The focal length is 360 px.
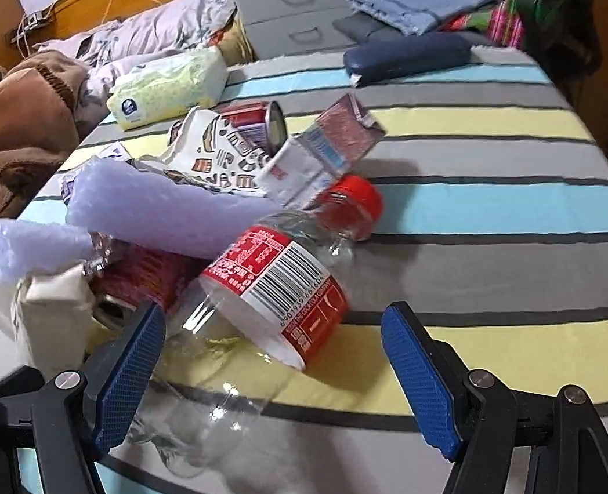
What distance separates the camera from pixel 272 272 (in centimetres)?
12.6

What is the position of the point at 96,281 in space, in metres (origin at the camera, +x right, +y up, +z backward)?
(-0.097, -0.018, -0.148)

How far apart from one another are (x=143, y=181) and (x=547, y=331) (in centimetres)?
19.7

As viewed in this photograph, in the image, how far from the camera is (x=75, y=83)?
584mm

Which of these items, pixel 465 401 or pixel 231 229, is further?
pixel 231 229

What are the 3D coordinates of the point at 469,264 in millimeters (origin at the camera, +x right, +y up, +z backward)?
(86, -10, -172)

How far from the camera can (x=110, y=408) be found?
0.221 feet

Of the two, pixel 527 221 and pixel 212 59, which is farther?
pixel 212 59

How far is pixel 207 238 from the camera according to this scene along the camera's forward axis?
0.535 ft

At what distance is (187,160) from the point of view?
0.22 meters

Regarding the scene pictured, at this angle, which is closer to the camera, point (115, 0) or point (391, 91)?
point (391, 91)

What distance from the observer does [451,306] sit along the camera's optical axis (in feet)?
0.52

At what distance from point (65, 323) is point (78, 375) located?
80 millimetres

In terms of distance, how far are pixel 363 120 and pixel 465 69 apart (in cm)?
20.7

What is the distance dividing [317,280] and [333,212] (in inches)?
2.11

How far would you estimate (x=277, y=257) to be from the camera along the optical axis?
5.09 inches

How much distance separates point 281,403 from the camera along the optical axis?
0.481 feet

